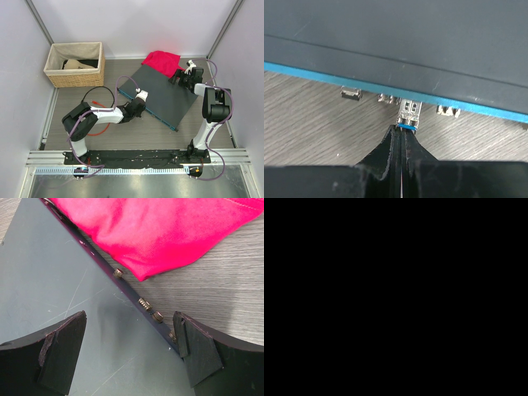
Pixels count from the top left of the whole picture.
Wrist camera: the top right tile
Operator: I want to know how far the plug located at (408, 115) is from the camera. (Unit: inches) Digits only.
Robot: 5.5
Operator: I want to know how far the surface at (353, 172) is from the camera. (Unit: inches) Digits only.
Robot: 1.3
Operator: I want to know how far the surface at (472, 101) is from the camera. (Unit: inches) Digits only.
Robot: 4.8
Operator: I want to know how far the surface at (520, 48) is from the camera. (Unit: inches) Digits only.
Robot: 4.8
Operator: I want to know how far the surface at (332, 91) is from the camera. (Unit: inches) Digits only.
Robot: 6.6
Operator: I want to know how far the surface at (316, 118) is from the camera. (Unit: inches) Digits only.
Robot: 6.6
